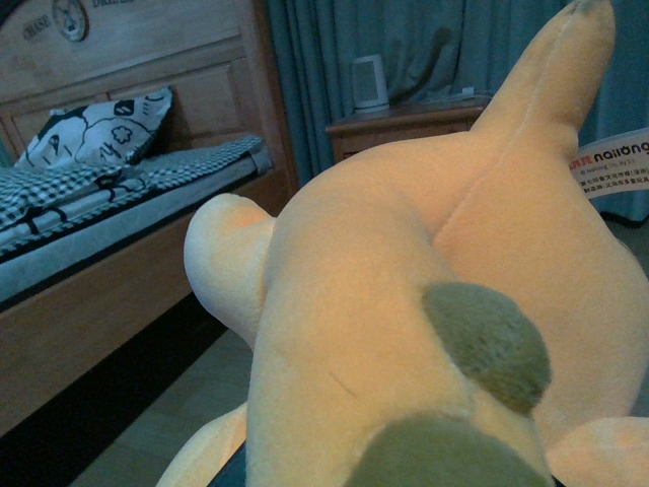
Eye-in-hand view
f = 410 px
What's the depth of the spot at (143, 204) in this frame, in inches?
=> roughly 34 in
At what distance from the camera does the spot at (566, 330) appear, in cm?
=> roughly 11 cm
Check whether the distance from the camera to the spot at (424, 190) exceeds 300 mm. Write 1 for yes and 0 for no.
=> 0
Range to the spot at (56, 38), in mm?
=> roughly 1044 mm
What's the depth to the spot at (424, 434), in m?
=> roughly 0.07 m
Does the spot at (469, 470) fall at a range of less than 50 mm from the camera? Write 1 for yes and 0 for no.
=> 0
